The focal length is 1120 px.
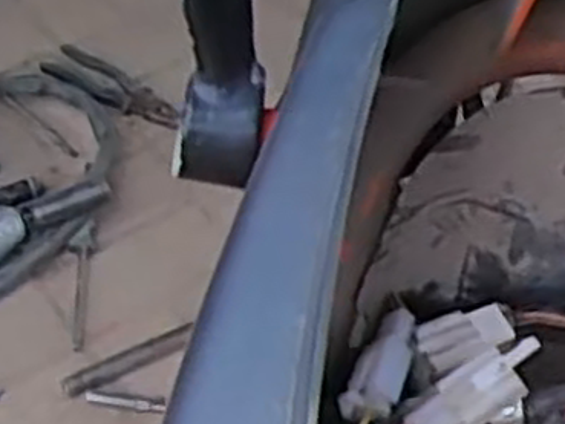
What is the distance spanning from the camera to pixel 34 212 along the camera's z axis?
1.13 metres

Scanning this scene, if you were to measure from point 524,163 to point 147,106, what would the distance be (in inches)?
39.52

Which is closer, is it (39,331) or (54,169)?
(39,331)

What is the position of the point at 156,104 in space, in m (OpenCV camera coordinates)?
(-0.148, -0.127, 1.319)

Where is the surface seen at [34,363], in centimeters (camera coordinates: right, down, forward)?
(-23.4, 14.3, 106.2)

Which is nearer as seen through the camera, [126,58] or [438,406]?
[438,406]

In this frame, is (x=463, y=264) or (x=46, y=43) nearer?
(x=463, y=264)

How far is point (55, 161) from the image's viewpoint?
124.5 centimetres

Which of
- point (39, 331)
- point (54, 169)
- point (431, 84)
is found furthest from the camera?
point (54, 169)

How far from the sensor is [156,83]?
1.33 m

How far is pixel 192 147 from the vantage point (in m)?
0.33

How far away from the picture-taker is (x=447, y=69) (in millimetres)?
347

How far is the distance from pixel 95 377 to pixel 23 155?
313mm

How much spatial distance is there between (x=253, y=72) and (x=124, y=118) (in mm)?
986

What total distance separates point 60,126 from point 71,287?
0.23 meters

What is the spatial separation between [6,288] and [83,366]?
120 millimetres

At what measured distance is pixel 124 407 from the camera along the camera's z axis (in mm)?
1032

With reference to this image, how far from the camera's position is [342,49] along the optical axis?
0.29 meters

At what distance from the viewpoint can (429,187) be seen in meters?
0.34

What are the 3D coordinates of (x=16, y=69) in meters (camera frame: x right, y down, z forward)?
(-0.318, -0.170, 1.327)

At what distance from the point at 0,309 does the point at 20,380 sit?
8.2 cm

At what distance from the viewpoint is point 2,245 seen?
1.11 m

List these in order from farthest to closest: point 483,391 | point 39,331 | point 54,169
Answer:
point 54,169 → point 39,331 → point 483,391
